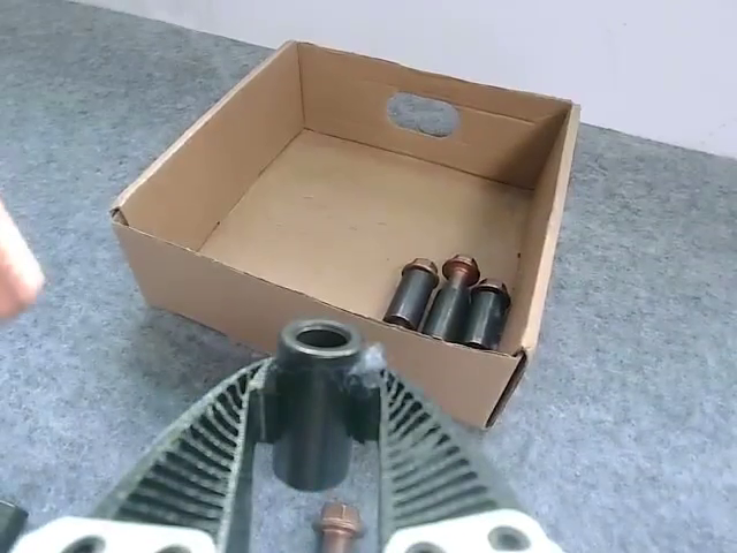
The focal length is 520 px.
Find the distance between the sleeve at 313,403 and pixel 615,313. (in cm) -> 23.1
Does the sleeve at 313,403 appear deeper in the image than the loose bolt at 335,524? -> no
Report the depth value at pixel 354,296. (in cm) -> 28.7
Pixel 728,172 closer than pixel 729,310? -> no
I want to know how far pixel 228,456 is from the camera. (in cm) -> 9.2
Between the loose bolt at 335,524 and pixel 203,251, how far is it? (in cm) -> 17.4
